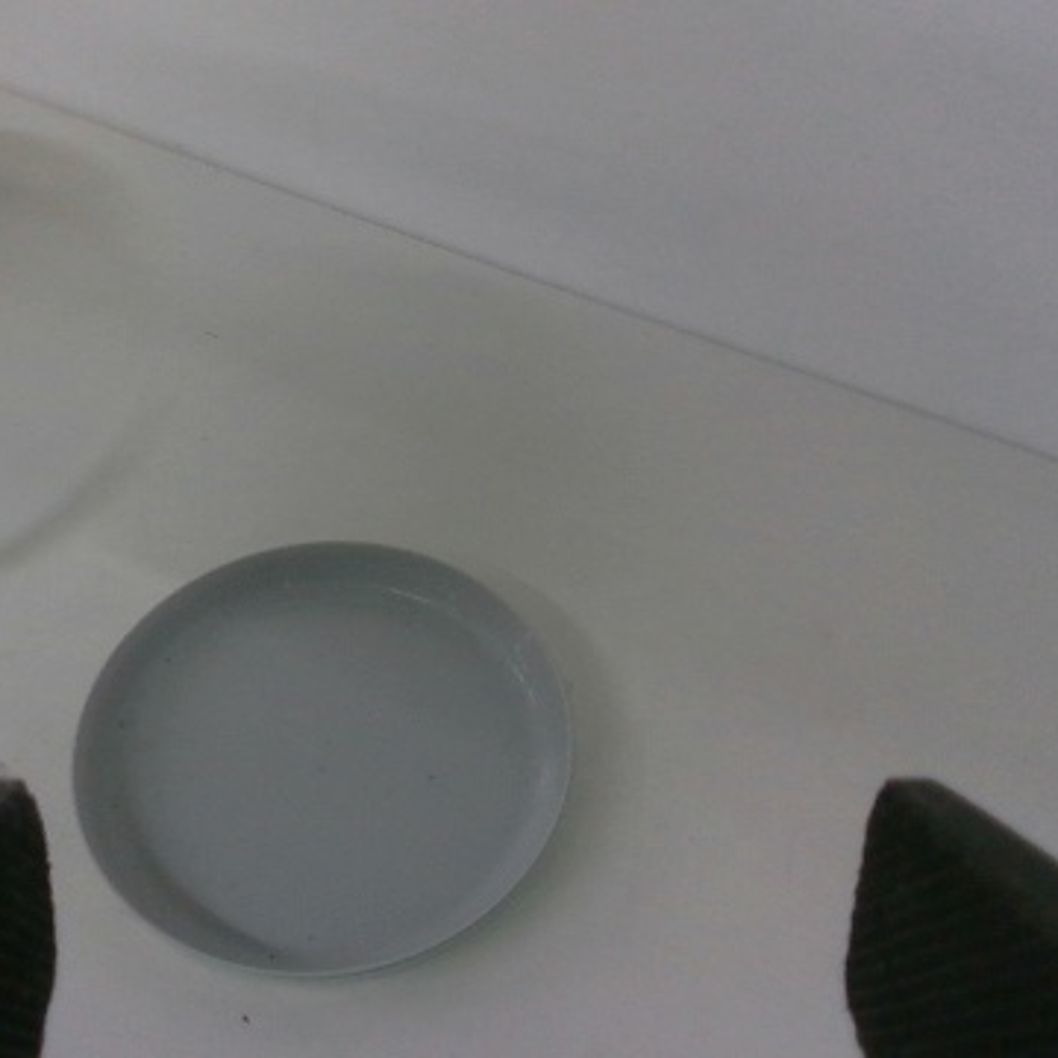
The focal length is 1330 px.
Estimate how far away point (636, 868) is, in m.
0.486
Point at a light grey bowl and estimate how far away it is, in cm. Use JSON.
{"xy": [327, 736], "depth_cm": 51.9}
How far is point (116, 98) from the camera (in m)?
0.798
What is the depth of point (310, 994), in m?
0.460
